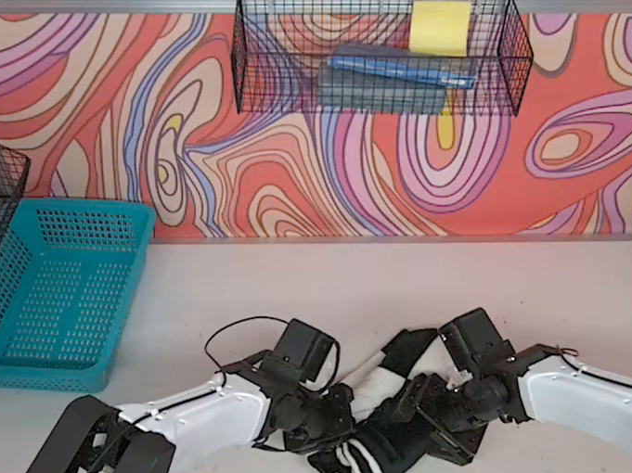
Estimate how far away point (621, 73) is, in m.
1.030
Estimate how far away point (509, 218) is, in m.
1.246
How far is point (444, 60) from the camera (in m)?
0.891
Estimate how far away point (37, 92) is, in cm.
103.0
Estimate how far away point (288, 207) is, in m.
1.217
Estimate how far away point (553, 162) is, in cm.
114.7
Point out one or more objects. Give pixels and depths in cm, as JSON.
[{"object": "teal plastic basket", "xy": [51, 310], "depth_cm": 112.9}, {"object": "yellow sticky note pad", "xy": [436, 28], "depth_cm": 90.9}, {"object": "blue pen in basket", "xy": [379, 67], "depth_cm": 89.4}]
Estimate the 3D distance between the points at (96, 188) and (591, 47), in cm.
82.5
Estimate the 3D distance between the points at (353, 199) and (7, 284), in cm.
59.7
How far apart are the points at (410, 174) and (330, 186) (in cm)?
13.9
